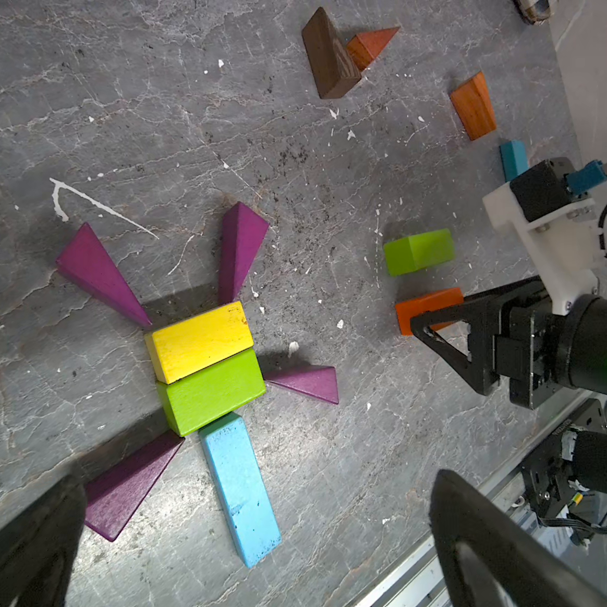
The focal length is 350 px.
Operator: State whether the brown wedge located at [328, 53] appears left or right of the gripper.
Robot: right
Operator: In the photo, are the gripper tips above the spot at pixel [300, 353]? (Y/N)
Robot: N.
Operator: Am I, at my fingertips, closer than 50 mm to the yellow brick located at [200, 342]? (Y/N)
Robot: N.
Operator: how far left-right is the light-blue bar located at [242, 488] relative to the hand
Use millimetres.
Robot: left: 11
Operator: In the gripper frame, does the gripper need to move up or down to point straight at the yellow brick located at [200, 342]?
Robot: down
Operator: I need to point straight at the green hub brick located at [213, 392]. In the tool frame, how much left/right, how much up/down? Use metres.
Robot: left: 0.027 and down: 0.054
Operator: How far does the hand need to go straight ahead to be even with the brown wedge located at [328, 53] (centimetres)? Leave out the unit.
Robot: 29.0
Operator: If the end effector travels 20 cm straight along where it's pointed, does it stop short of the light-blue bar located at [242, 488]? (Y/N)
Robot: N.
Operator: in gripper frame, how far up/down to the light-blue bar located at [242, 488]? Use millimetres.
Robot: down: 118
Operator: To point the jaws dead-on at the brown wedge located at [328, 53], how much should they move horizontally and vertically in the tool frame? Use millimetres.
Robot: right: 59 and up: 127
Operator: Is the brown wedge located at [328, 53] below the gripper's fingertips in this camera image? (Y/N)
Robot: N.
